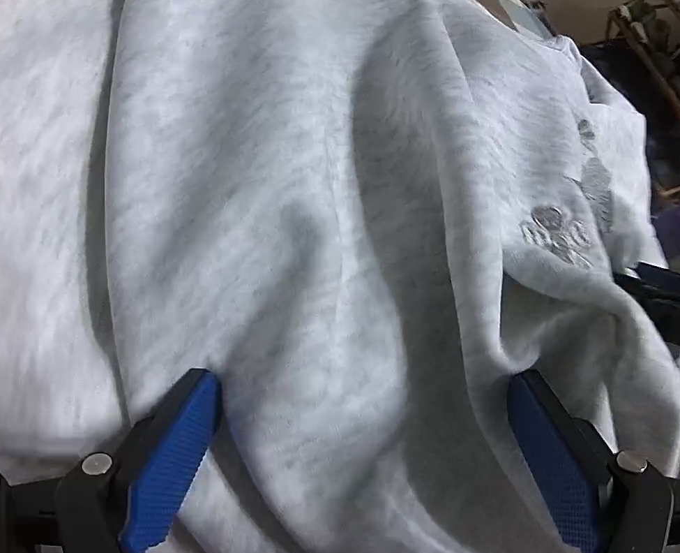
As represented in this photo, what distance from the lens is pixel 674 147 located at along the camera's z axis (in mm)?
989

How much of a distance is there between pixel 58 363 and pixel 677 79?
150.3 cm

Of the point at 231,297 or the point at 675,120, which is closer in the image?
the point at 231,297

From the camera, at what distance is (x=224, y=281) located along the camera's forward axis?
10.4 cm

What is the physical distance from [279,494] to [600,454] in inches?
2.93

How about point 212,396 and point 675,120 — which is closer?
point 212,396

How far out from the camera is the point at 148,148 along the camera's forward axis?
106mm

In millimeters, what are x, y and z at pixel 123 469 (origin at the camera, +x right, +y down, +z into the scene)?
(-42, 37, 69)

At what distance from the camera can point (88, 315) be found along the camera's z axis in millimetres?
96

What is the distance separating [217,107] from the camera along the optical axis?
0.117 m

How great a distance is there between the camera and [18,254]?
0.085 m

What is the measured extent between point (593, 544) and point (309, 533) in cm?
6.8

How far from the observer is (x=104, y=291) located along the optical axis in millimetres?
100

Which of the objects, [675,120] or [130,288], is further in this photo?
[675,120]

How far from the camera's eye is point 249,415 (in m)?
0.099

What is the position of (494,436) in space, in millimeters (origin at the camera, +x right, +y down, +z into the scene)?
(42, 45, 108)

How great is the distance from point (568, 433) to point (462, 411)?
40 mm

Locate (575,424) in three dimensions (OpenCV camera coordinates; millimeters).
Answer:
(52, 34, 82)

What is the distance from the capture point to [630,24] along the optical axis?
0.987 m

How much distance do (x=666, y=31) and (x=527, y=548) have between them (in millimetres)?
1556

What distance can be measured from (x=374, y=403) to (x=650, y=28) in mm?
1537
